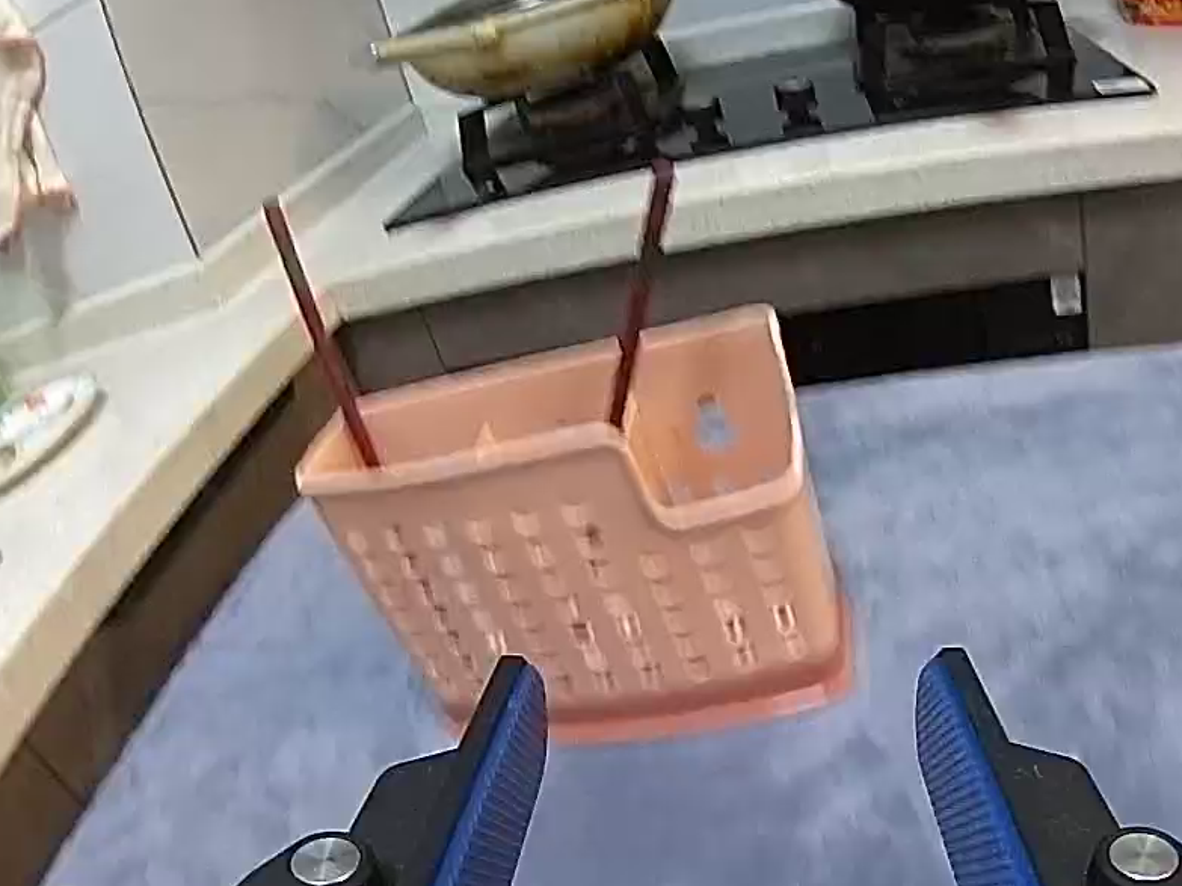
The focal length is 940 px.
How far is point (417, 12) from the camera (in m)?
1.207
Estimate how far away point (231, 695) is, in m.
0.458
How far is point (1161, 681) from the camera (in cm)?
32.7
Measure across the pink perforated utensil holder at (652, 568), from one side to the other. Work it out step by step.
Physical size ≈ 16.0 cm
Edges: (527, 359), (614, 739)
Apparent size = √((614 - 527)² + (739 - 359)²) = 390 px
